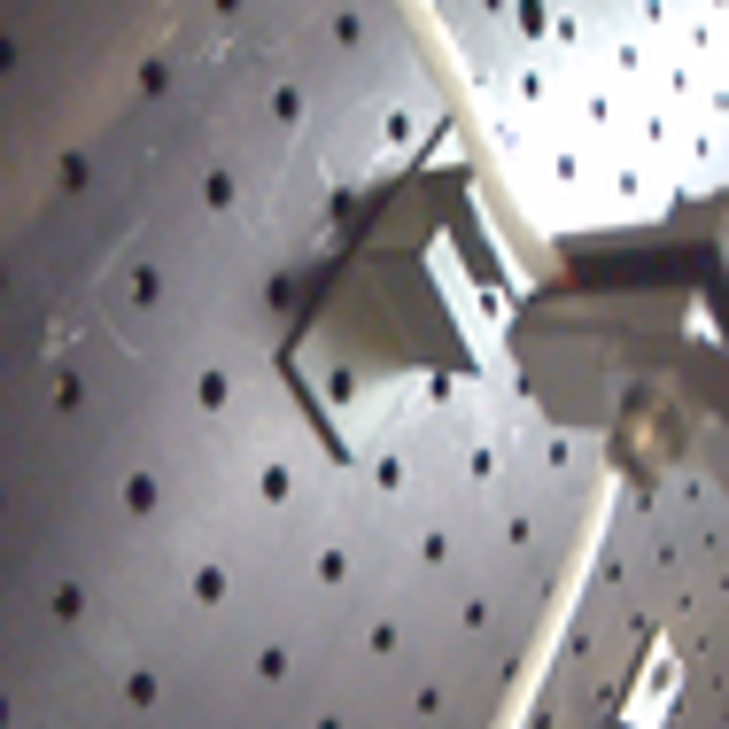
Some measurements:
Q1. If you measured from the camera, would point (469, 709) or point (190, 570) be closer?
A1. point (190, 570)

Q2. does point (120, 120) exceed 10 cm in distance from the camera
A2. Yes

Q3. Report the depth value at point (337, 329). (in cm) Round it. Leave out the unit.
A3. 20

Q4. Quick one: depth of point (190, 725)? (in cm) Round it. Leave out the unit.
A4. 18

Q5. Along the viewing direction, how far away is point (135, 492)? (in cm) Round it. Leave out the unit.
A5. 19

